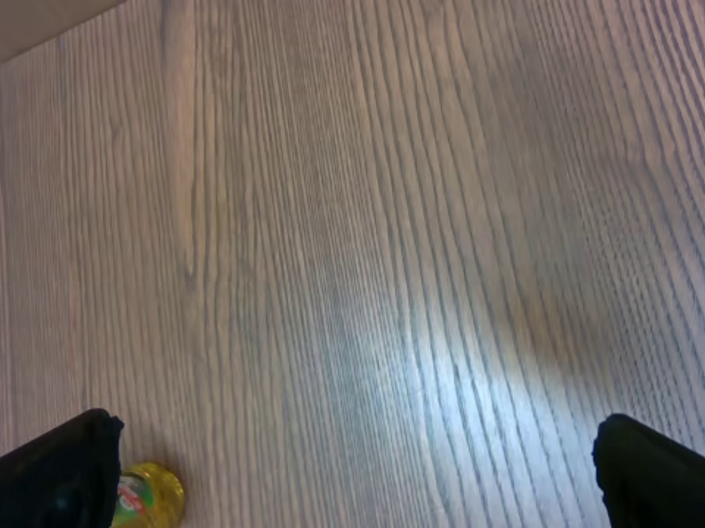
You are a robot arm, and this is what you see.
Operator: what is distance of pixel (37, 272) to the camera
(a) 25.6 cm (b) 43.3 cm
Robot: b
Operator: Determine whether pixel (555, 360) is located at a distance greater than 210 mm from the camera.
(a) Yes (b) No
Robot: a
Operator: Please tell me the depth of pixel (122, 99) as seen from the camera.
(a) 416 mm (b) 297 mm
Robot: a
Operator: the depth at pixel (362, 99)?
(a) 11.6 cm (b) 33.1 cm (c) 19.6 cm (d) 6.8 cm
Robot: b
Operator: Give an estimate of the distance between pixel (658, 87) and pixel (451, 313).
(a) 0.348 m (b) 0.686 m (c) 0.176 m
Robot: c
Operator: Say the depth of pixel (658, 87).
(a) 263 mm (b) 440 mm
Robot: a
